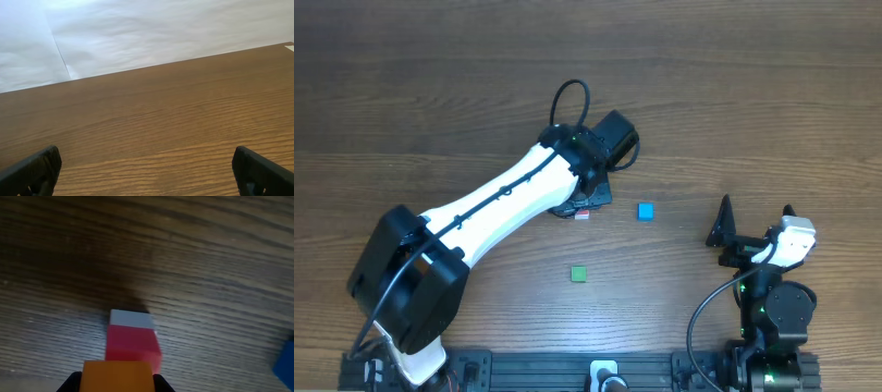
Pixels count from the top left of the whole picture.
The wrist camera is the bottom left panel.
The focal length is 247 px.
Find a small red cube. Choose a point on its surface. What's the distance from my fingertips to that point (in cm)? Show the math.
Where the fingertips would meet: pixel (113, 389), depth ≈ 9.6 cm
Small red cube: pixel (132, 349), depth ≈ 11.0 cm
Forward = object depth − fingertip depth = 11.0 − 9.6 = 1.4 cm
Right of the fingertips ≈ 0.8 cm
Down from the fingertips ≈ -1.3 cm
Total distance = √(forward² + right² + down²) = √(1.4² + 0.8² + (-1.3)²) = 2.1 cm
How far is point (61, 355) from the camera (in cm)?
17.1
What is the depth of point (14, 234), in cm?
14.6
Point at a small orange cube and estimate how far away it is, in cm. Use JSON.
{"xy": [116, 389], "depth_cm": 8.1}
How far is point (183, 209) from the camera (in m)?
0.142
